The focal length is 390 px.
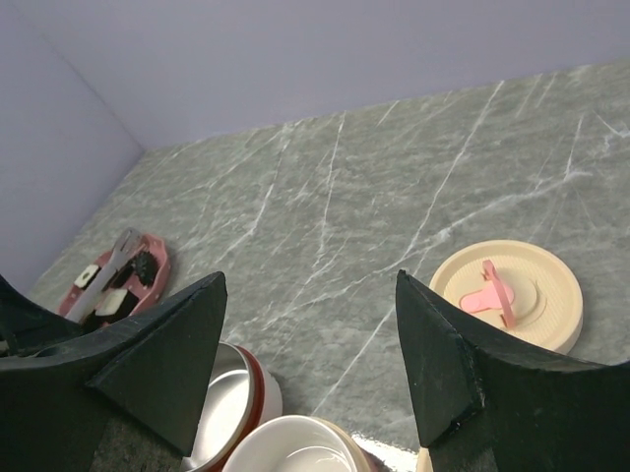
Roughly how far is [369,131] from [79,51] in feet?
2.075

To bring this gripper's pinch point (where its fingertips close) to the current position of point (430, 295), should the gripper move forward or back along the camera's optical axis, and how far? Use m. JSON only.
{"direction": "back", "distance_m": 0.035}

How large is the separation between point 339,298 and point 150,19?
23.42 inches

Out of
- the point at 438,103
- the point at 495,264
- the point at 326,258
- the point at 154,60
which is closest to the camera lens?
the point at 495,264

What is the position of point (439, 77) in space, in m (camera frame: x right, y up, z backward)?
(0.169, 0.227, -0.557)

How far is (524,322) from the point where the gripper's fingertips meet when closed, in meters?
0.222

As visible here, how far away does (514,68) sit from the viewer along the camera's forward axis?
51.1cm

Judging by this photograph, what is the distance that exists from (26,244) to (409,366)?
0.852 m

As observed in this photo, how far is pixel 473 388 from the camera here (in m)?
0.069

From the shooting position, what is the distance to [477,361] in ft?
0.228

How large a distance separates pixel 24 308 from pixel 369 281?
37.5 centimetres

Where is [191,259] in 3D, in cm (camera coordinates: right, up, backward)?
(-18.9, -3.6, -55.7)

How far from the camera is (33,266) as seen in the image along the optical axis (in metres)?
0.741

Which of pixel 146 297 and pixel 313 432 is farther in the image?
pixel 146 297

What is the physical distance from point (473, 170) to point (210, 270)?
1.167ft

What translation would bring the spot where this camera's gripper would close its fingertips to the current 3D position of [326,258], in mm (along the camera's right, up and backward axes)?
(10, -9, -298)

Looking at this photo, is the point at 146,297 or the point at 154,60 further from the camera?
the point at 154,60

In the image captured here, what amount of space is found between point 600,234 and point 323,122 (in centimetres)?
44.4

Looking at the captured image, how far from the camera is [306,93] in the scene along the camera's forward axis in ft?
2.166

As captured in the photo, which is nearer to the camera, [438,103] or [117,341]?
[117,341]

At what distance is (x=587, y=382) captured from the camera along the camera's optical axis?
0.043 meters

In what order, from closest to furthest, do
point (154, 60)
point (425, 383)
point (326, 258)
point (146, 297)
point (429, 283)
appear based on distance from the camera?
1. point (425, 383)
2. point (429, 283)
3. point (326, 258)
4. point (146, 297)
5. point (154, 60)

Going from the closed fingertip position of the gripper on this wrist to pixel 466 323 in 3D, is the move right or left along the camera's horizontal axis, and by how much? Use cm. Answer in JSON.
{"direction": "right", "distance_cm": 4.0}

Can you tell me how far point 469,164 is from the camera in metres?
0.449

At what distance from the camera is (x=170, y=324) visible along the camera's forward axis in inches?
3.81

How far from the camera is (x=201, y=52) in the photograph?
0.674 m

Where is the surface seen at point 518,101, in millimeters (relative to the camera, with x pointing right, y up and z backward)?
(247, 167, -484)
